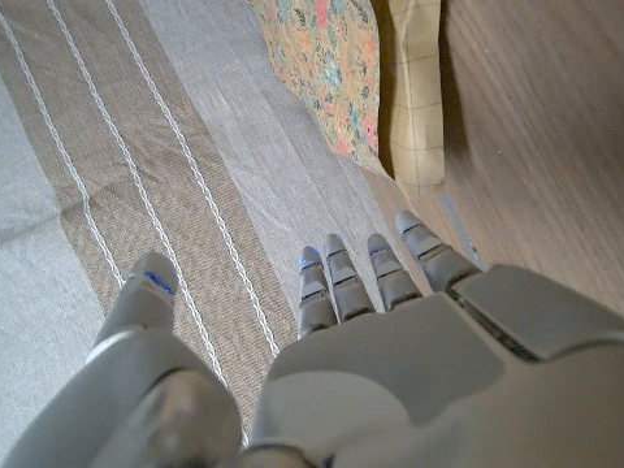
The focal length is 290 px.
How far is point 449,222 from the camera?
0.284 meters

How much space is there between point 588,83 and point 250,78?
573 millimetres

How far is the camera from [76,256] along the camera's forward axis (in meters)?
0.562

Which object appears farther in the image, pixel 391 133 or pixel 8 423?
pixel 8 423

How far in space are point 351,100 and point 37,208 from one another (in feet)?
2.185

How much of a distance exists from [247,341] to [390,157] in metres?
0.417

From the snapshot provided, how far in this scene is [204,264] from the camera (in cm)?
54.7

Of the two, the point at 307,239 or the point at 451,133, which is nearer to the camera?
the point at 451,133

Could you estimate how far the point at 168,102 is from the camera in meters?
0.593

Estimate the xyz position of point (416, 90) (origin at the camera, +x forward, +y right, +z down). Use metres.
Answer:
(0.184, 0.067, -0.084)

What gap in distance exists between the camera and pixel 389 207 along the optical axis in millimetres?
466

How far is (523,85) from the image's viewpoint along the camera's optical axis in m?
0.141

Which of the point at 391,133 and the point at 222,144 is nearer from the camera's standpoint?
the point at 391,133

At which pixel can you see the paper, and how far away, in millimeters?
(339, 78), 279 millimeters

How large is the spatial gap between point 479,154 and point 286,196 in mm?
391

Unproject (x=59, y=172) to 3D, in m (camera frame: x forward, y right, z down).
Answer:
(0.595, -0.503, -0.113)

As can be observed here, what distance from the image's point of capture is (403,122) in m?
0.200

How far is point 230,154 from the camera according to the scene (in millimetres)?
568
